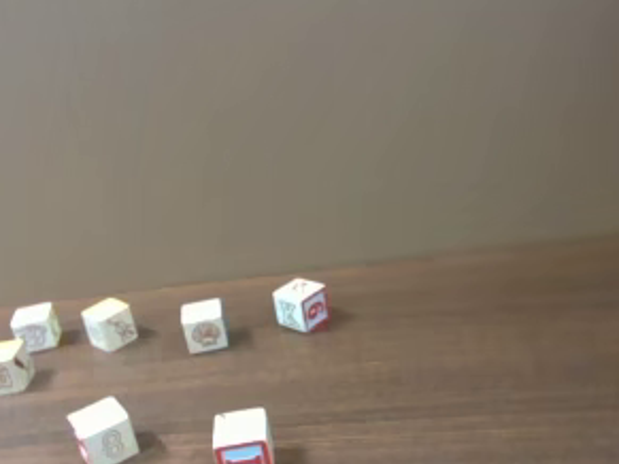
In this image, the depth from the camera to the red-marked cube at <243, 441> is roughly 37.4 centimeters.
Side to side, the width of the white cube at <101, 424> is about 3.0 centimeters.
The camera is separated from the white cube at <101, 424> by 41.0 centimeters.
